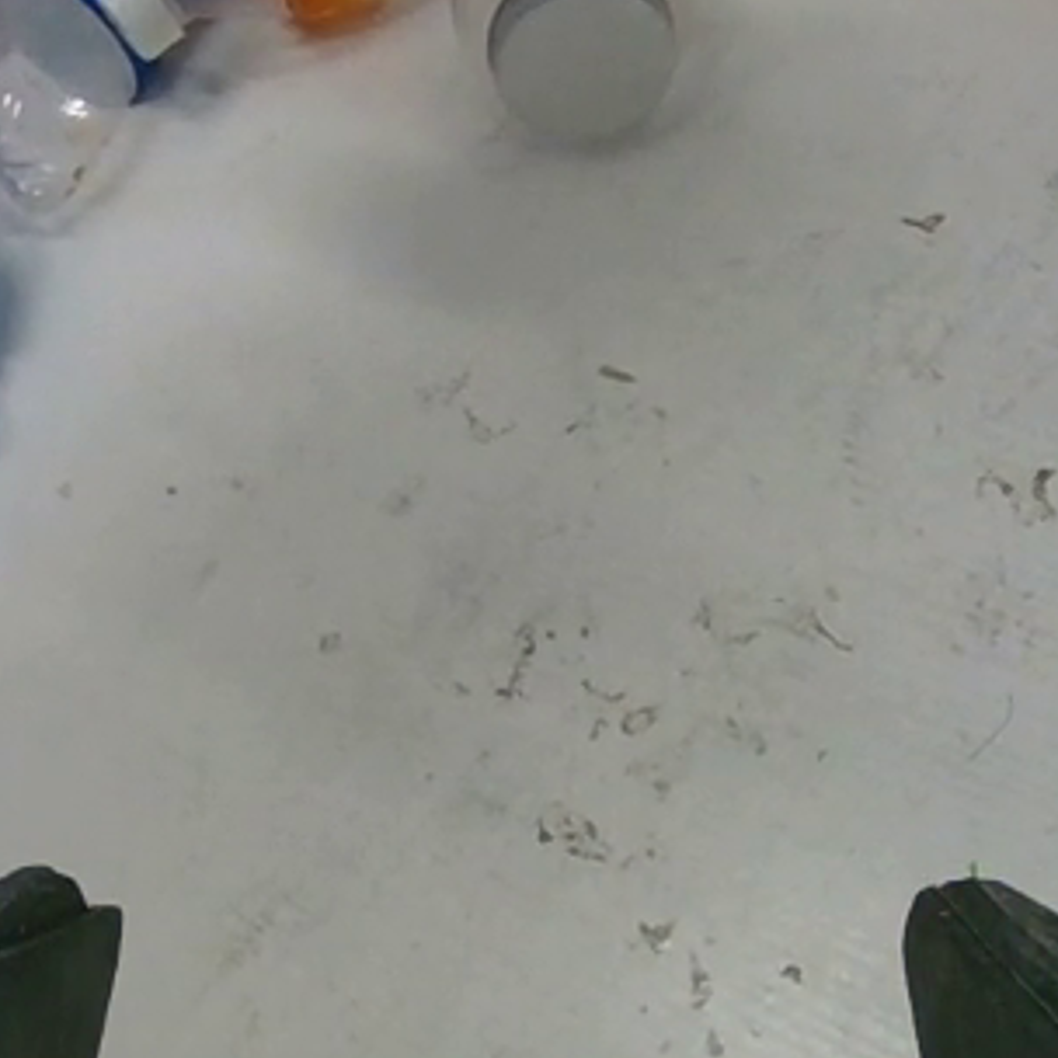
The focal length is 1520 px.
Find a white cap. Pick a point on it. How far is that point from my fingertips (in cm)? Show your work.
Where the fingertips would meet: at (504, 903), depth ≈ 14.9 cm
White cap: at (582, 43), depth ≈ 43.4 cm
Forward = object depth - fingertip depth = 43.4 - 14.9 = 28.5 cm
Right of the fingertips ≈ 1.7 cm
Down from the fingertips ≈ -21.2 cm
Total distance = sqrt(forward^2 + right^2 + down^2) = sqrt(28.5^2 + 1.7^2 + (-21.2)^2) = 35.6 cm
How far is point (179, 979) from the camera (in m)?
0.387
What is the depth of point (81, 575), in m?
0.475
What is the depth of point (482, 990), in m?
0.350
